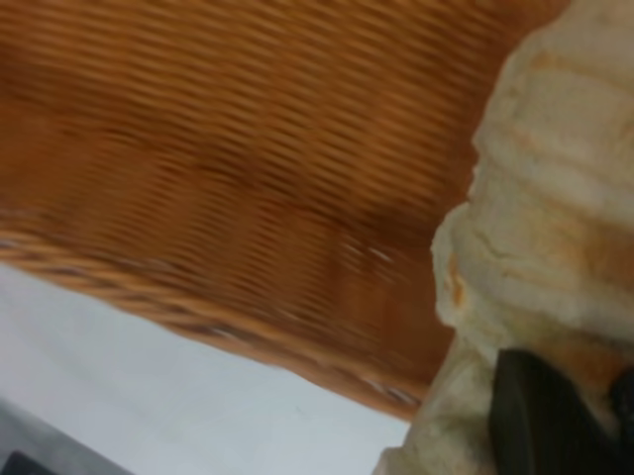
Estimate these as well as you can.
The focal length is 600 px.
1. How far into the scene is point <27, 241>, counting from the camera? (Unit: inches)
8.5
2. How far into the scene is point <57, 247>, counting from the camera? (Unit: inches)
8.5
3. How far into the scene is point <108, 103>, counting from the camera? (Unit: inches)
10.8
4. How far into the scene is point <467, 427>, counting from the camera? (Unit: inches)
4.6
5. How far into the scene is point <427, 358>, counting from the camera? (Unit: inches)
8.6
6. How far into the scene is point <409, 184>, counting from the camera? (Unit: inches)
10.6
